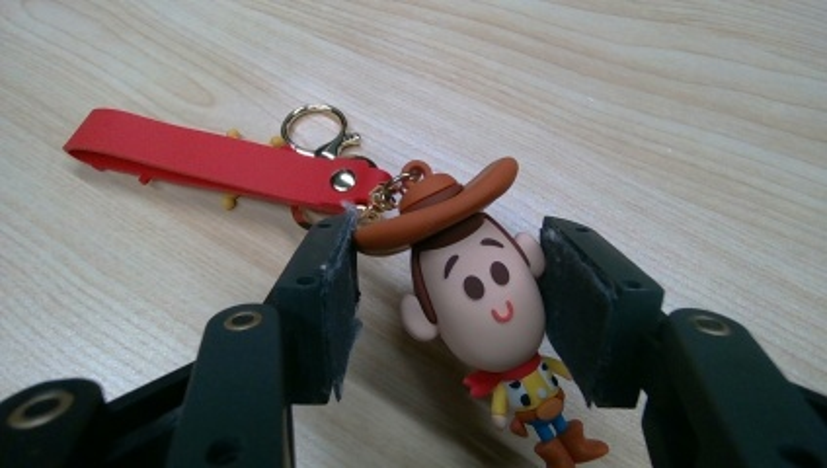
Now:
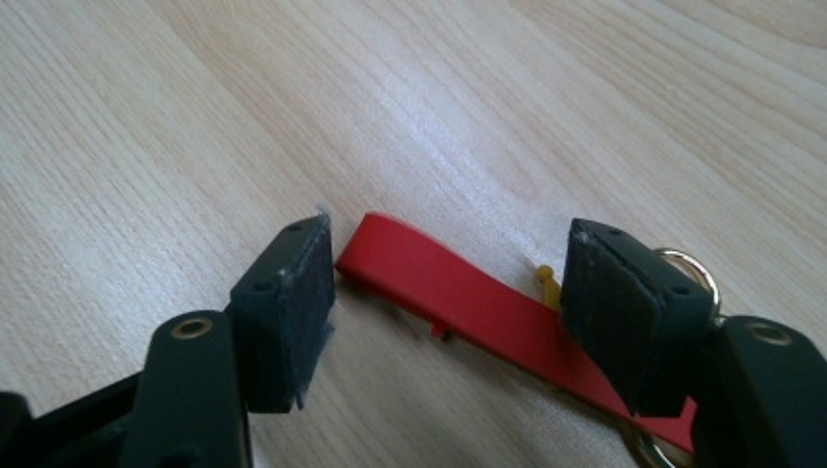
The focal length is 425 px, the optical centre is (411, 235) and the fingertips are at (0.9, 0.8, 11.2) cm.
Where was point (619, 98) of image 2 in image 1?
[276, 22]
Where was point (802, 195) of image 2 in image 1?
[417, 49]
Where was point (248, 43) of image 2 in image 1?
out of view
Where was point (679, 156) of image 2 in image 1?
[323, 48]
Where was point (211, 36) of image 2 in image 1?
out of view
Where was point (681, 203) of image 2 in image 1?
[325, 77]
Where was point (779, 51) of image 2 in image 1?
out of view
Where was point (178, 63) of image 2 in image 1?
out of view
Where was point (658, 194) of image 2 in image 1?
[308, 76]
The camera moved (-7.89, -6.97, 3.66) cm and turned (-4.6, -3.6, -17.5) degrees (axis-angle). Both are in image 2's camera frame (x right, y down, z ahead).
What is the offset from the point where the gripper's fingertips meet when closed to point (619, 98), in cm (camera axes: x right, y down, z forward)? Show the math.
In image 1: (276, 22)
Lens distortion: small
With the camera's turn undone = (276, 22) rotated by (4.6, 3.6, 17.5) degrees = (376, -47)
Parallax in x = 376 − 619 = -243 px
Pixels from centre = 376 − 411 = -35 px
Depth = (focal length × move right − pixels from centre × move ahead) ÷ parallax = (425 × (-7.89) − (-35) × 3.66) ÷ (-243) = (-3353.25 − (-128.1)) ÷ (-243) = -3225.15 ÷ (-243) = 13.3 cm
Right of the camera = (x − centre x) × depth ÷ focal length = (619 − 411) × 13.3 ÷ 425 = 6.5 cm
Down from the camera = (y − centre y) × depth ÷ focal length = (98 − 235) × 13.3 ÷ 425 = -4.3 cm
From the fingertips = (right, down, depth) − fingertips = (6.5, -4.3, 13.3) − (0.9, 0.8, 11.2) = (5.6, -5.1, 2.1) cm
Between the fingers? no
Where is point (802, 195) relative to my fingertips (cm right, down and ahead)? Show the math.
In image 1: (417, 49)
Lens distortion: small
With the camera's turn undone = (417, 49) rotated by (4.6, 3.6, 17.5) degrees = (508, 21)
Parallax in x = 508 − 802 = -294 px
Pixels from centre = 508 − 411 = 97 px
Depth = (focal length × move right − pixels from centre × move ahead) ÷ parallax = (425 × (-7.89) − 97 × 3.66) ÷ (-294) = (-3353.25 − 355.02) ÷ (-294) = -3708.27 ÷ (-294) = 12.6 cm
Right of the camera = (x − centre x) × depth ÷ focal length = (802 − 411) × 12.6 ÷ 425 = 11.6 cm
Down from the camera = (y − centre y) × depth ÷ focal length = (195 − 235) × 12.6 ÷ 425 = -1.2 cm
From the fingertips = (right, down, depth) − fingertips = (11.6, -1.2, 12.6) − (0.9, 0.8, 11.2) = (10.7, -2.0, 1.4) cm
Between the fingers? no
